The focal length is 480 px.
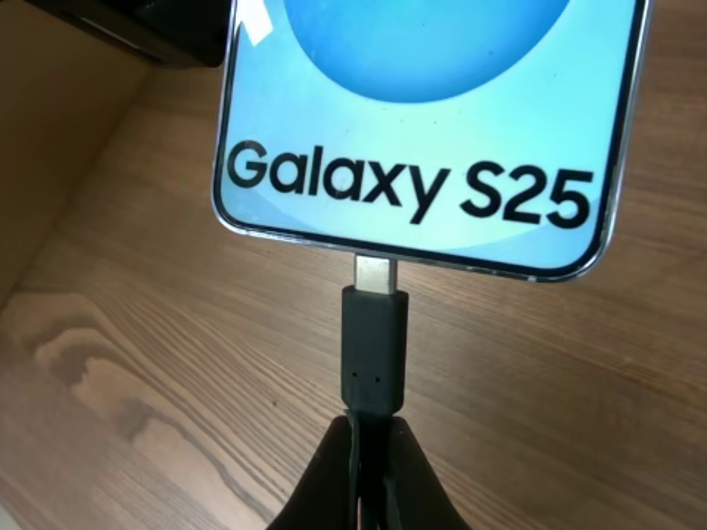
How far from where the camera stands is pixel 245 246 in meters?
0.548

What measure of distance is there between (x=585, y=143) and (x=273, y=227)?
0.181ft

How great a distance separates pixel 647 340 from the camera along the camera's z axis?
35.5cm

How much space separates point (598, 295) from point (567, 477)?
0.143m

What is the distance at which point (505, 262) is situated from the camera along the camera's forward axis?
0.075 m

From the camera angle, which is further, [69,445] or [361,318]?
[69,445]

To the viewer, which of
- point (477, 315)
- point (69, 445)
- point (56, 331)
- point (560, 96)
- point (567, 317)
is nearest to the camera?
point (560, 96)

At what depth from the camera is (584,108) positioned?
0.071 meters

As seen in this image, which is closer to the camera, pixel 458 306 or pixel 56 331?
pixel 458 306

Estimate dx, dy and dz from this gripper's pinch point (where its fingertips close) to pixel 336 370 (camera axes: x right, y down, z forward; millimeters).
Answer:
(-19, 64, 356)

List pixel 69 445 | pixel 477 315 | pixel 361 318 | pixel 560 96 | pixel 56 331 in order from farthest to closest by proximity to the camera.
pixel 56 331, pixel 69 445, pixel 477 315, pixel 361 318, pixel 560 96

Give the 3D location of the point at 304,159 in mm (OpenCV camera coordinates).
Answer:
(-9, -19, 87)

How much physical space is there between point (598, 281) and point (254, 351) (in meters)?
0.331

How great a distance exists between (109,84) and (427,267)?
55.4 cm

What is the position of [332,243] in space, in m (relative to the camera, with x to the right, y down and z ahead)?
(-0.004, -0.004, 0.086)

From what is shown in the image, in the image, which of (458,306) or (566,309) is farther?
(458,306)

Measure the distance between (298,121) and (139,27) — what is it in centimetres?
6.2

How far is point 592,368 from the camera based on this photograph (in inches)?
14.31

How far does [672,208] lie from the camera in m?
0.380

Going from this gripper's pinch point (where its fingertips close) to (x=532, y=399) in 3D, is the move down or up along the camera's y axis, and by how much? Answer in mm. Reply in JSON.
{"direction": "down", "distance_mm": 73}

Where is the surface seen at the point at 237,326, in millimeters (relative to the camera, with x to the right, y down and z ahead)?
(-122, 65, 513)

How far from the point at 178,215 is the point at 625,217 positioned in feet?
1.641

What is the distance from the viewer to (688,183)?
38.2cm

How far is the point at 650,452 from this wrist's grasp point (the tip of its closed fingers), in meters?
0.330

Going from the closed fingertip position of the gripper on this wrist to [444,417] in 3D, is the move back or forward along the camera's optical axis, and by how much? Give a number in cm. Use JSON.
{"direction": "forward", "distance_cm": 30.1}

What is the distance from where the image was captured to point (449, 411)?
1.298 ft

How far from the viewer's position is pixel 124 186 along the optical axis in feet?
2.219
